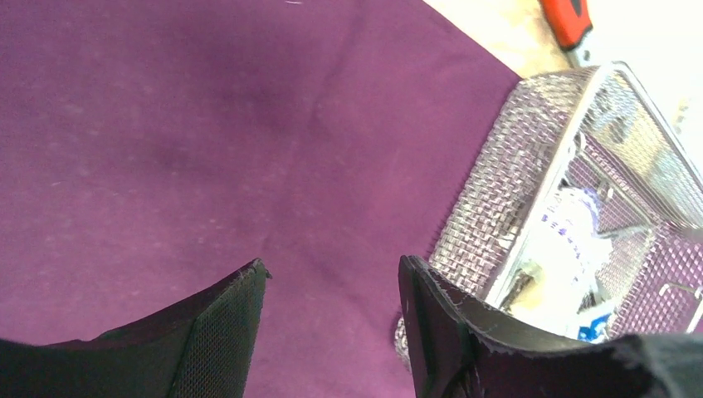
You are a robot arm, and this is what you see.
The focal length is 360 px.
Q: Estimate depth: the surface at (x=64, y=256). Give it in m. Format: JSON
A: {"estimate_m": 0.163}
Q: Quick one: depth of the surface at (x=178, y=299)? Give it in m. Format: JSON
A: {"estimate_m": 0.190}
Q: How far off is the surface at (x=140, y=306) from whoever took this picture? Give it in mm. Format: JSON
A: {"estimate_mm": 182}
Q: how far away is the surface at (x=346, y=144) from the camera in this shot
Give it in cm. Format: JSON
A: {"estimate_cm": 21.4}
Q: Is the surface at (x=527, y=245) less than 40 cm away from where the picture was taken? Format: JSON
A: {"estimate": true}
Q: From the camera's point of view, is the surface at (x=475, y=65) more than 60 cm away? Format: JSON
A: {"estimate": false}
